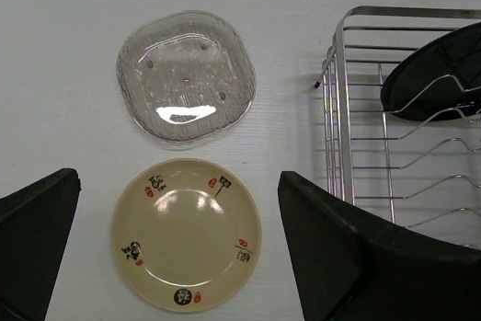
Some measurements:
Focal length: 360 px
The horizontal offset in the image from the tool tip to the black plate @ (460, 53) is 9.1 inches to the right.
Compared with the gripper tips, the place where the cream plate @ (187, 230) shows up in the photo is lower.
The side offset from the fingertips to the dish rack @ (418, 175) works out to 10.1 inches to the right.
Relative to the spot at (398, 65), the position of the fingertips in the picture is lower.
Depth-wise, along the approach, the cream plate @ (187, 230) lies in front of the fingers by 3.2 inches.
